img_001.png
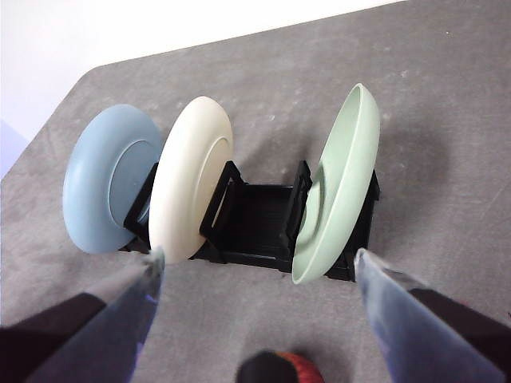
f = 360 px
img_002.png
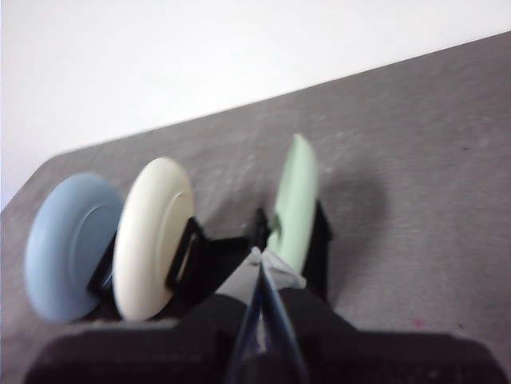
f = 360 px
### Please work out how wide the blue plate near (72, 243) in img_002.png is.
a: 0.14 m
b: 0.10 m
b

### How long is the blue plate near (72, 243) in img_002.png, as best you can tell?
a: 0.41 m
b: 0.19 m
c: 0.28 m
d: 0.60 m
b

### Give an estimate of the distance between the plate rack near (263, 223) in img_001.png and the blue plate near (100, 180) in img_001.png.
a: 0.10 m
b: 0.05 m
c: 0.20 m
c

